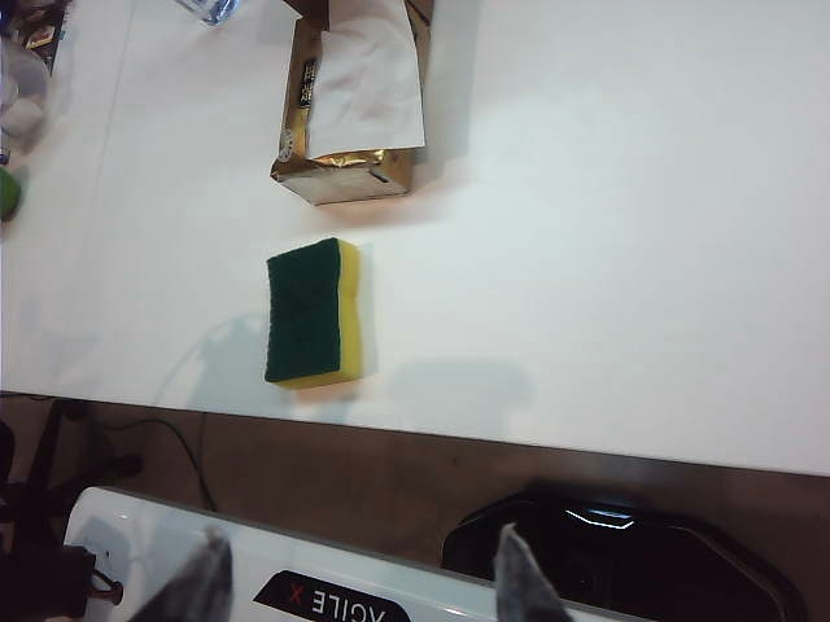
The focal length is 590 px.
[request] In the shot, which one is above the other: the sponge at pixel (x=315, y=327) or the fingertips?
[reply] The sponge at pixel (x=315, y=327).
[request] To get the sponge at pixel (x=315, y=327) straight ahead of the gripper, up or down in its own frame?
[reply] Down.
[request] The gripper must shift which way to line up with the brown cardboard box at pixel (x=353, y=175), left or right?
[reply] Left.
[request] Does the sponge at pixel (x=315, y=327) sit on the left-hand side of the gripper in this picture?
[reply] Yes.
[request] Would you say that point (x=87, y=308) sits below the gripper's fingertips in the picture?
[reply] No.
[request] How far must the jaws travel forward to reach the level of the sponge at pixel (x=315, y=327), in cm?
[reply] 29.6 cm.
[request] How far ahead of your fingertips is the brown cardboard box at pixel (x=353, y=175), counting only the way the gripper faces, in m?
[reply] 0.351 m.
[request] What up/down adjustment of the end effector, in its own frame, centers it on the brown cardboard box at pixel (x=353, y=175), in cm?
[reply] 5.9 cm down.
